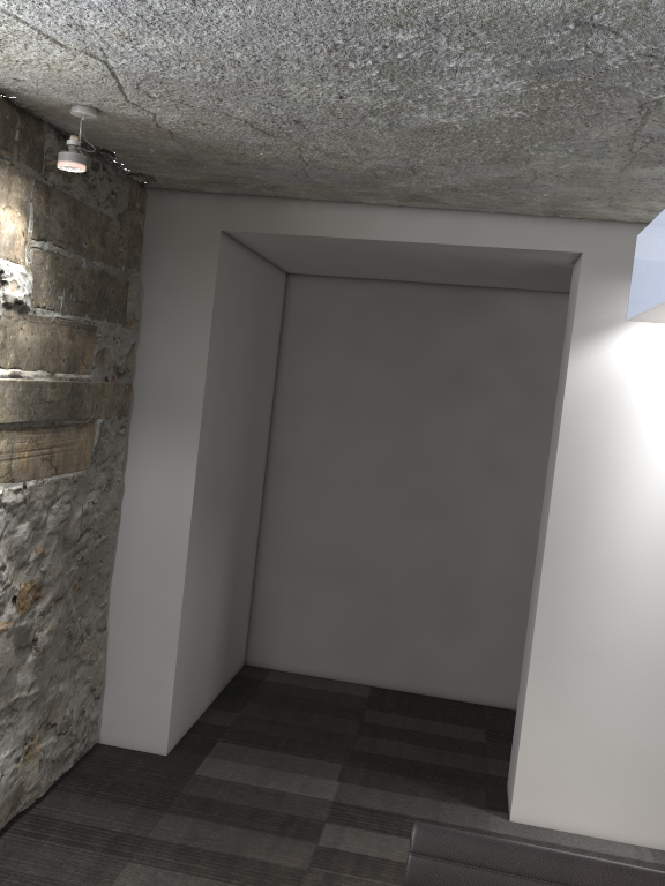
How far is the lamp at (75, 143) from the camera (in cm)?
270.3
